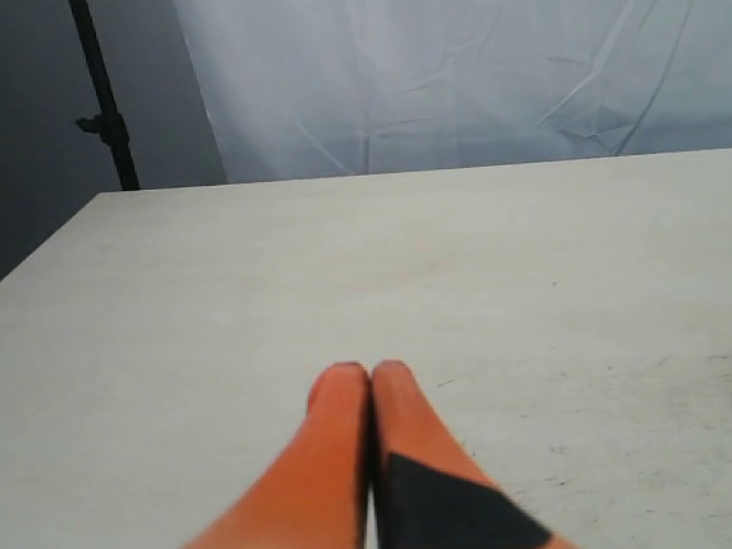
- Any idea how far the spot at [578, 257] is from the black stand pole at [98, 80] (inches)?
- I get 22 inches.
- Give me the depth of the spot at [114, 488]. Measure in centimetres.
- 36 centimetres, roughly.
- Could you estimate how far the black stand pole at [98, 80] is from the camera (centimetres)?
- The camera is 70 centimetres from the black stand pole at [98, 80].
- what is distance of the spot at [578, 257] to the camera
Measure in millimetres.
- 504 millimetres.
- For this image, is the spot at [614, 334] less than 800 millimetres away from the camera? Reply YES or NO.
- YES
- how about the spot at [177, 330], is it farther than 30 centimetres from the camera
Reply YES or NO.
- YES
